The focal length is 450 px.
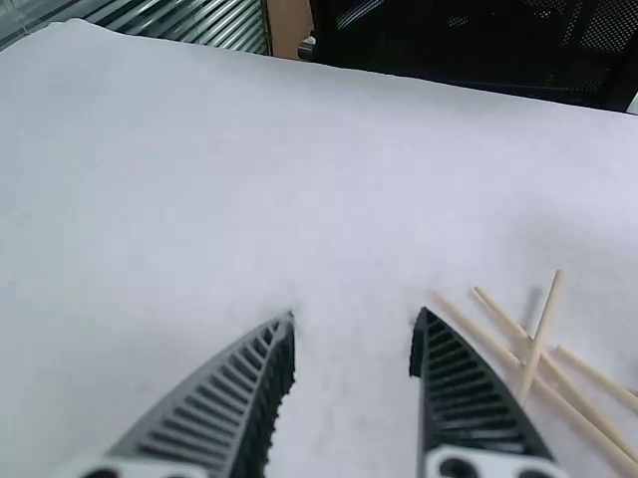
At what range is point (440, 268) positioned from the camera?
25.7 centimetres

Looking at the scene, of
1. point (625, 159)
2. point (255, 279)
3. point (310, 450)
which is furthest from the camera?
point (625, 159)

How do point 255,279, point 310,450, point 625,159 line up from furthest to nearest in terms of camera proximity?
point 625,159 > point 255,279 > point 310,450

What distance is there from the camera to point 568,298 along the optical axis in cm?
24.8

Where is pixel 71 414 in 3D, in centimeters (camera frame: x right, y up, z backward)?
(-10.6, -8.2, -20.4)

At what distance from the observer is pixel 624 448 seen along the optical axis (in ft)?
0.66

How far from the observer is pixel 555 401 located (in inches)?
8.46

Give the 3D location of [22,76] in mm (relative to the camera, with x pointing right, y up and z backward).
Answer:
(-228, 125, -361)

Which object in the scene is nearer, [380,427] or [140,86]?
[380,427]

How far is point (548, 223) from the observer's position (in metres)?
0.28

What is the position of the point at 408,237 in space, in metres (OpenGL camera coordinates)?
(0.059, -0.003, -0.269)

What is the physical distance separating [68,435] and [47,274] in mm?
90

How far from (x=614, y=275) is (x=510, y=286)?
6.3 centimetres

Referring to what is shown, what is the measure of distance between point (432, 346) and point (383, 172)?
197 mm

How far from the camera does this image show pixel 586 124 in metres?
0.34

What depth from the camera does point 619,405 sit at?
21.3 cm

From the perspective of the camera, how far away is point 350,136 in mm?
322

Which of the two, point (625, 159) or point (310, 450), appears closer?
point (310, 450)

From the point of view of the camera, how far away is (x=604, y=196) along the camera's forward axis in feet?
0.96

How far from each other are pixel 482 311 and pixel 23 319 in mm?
238

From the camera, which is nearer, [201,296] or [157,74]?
[201,296]

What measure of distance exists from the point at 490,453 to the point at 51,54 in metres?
0.44

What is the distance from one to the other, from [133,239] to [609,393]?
0.26 metres
